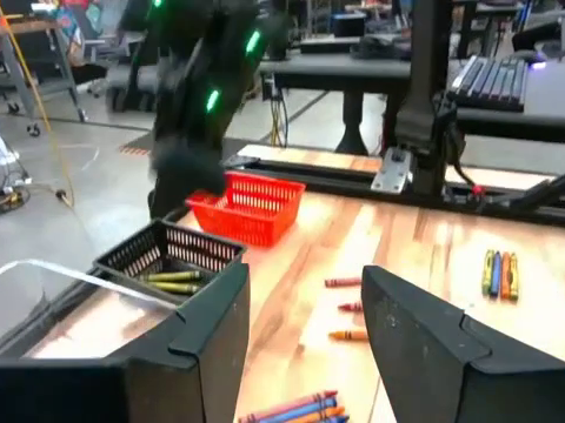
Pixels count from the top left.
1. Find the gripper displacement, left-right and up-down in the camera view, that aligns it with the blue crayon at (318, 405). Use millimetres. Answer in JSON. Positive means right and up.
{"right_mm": 29, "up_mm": -216}
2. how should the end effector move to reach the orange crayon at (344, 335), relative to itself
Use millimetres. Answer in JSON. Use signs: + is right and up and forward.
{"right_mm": 64, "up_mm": -201, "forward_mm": 238}
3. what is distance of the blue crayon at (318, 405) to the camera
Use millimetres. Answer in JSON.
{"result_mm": 333}
